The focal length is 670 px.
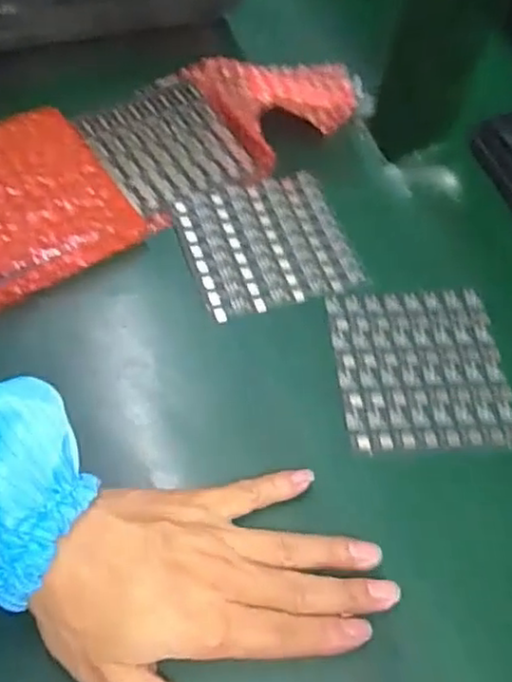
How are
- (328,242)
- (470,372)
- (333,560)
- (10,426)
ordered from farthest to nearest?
(328,242), (470,372), (333,560), (10,426)

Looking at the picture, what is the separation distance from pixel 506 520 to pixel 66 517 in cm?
21.4

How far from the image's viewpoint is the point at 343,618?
30.4cm

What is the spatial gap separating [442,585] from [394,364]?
0.12 m

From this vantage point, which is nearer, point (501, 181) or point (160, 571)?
point (160, 571)

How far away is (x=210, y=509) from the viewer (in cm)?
31.6

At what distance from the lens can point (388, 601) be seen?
12.17 inches

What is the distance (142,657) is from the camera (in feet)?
0.89

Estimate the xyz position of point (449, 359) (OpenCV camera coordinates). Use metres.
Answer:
(0.110, 0.012, 0.392)

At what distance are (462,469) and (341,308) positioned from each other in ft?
0.38

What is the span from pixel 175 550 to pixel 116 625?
0.124 feet

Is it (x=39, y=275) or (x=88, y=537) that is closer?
(x=88, y=537)

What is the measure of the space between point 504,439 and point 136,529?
0.20m

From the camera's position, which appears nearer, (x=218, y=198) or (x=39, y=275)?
(x=39, y=275)

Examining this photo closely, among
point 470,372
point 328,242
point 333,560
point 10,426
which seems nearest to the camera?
point 10,426

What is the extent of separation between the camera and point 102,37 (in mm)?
464

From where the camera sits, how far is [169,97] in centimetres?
49.1

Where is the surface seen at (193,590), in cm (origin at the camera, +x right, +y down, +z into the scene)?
(-2.7, 10.5, 28.0)

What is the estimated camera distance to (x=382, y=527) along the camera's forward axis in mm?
337

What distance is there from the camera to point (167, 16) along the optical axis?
18.25 inches

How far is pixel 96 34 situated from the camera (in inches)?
18.14

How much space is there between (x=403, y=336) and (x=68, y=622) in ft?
0.78

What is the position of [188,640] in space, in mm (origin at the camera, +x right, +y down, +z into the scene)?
(-28, 123, 272)
